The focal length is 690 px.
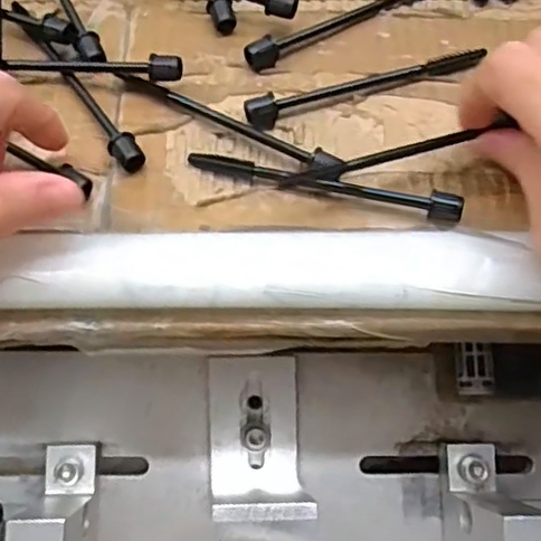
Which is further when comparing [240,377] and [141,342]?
[240,377]

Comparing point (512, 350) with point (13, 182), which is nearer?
point (13, 182)

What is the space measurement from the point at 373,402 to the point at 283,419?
0.134 feet

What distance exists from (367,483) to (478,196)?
133 millimetres

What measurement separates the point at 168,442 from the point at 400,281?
0.436 feet

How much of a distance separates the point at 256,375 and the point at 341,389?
1.50 inches

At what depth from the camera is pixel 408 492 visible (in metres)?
0.30

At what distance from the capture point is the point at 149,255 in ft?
0.75

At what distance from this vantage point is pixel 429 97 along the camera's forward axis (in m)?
0.28

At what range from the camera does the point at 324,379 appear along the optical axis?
30.7 centimetres

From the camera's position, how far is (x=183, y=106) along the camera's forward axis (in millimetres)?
273

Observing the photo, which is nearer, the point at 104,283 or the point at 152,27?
the point at 104,283

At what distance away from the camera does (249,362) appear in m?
0.30

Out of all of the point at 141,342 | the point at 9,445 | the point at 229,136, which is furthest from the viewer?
the point at 9,445

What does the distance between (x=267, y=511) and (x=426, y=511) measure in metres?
0.09

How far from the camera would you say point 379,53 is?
285mm

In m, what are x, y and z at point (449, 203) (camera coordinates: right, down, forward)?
(0.062, -0.023, 0.241)

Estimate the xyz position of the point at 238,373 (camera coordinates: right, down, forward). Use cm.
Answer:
(-1.4, 4.5, 30.1)

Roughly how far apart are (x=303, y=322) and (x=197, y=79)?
0.370 ft

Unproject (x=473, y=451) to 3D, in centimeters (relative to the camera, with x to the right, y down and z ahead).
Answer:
(8.6, 7.6, 29.7)

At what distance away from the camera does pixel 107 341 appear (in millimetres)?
234

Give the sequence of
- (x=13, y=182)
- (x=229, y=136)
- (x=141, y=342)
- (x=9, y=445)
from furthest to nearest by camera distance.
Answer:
1. (x=9, y=445)
2. (x=229, y=136)
3. (x=141, y=342)
4. (x=13, y=182)

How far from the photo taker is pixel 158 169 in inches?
10.22
